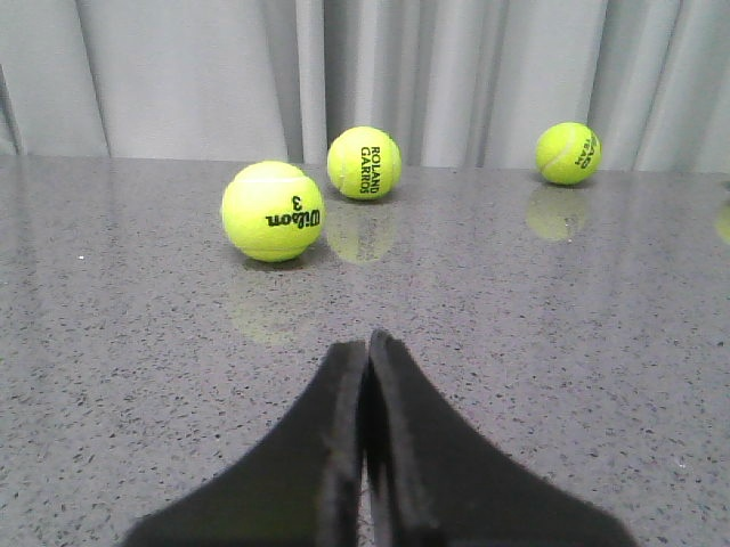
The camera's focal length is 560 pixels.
<question>Where along the depth axis is the spot at (x=364, y=449), counting from the camera? In cm, please. Round it.</question>
<answer>10 cm</answer>
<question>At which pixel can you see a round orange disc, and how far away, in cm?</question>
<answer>This image doesn't seem to have a round orange disc in it.</answer>
<question>Distance of the Wilson ball from the lens? In cm, please. Round it.</question>
<answer>35 cm</answer>
